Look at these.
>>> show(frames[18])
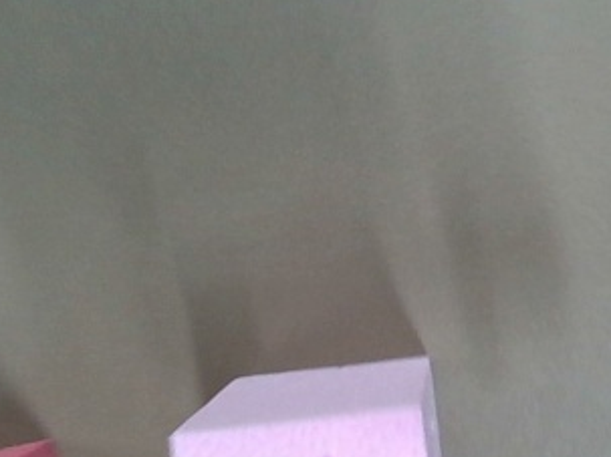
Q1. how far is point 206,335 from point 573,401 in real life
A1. around 11.3 centimeters

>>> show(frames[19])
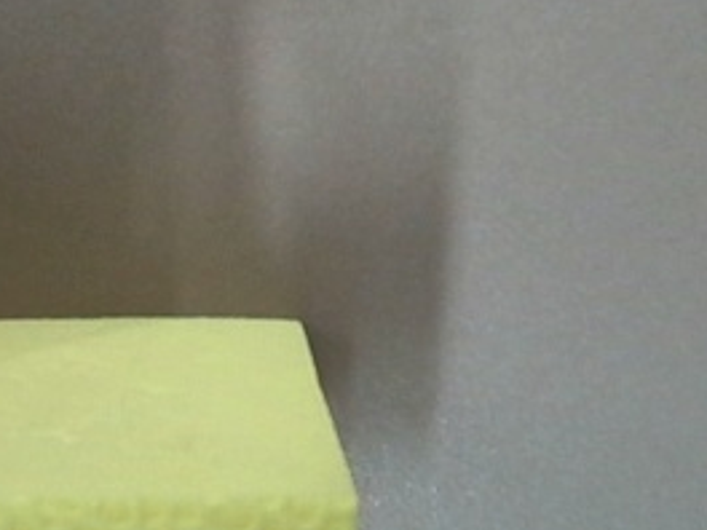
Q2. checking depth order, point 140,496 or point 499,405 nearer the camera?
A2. point 140,496

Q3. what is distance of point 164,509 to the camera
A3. around 10.3 centimeters

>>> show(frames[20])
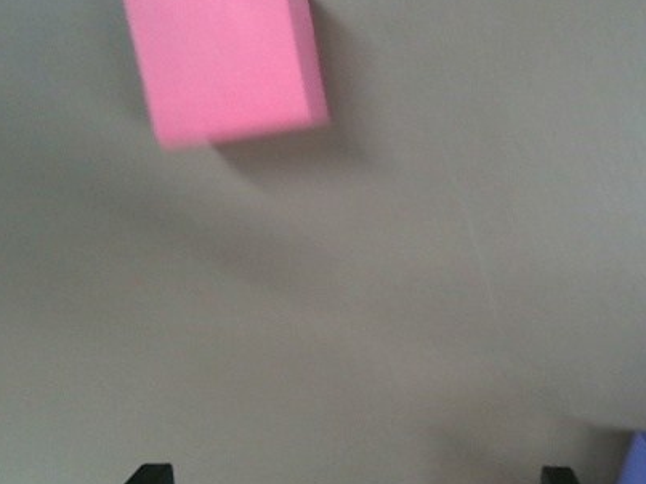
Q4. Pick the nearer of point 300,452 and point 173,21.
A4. point 173,21

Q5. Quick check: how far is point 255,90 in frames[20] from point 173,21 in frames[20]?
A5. around 3.8 centimeters

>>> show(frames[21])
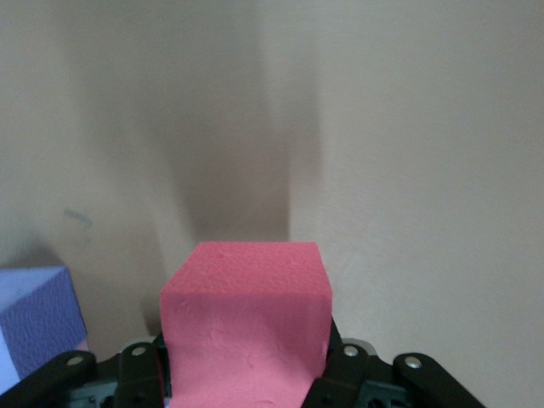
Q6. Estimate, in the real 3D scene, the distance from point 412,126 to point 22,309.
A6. around 25.9 centimeters

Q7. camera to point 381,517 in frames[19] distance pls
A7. around 17.3 centimeters

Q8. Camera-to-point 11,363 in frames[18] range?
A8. around 25.6 centimeters

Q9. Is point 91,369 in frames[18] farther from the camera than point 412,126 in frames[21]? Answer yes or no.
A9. yes

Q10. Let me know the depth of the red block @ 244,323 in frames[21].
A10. around 11.1 centimeters

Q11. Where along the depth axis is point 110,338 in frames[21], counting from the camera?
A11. around 25.0 centimeters

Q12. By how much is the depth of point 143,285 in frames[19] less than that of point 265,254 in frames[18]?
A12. 8.1 centimeters

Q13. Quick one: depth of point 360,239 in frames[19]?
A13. around 16.2 centimeters

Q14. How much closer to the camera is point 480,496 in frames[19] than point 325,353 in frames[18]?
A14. 6.2 centimeters

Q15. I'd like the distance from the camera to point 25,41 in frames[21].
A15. around 19.4 centimeters

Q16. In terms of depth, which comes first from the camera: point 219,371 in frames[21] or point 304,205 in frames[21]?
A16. point 219,371 in frames[21]

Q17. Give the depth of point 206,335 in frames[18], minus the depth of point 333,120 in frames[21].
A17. 4.3 centimeters

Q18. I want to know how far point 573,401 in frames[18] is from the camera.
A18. around 22.2 centimeters

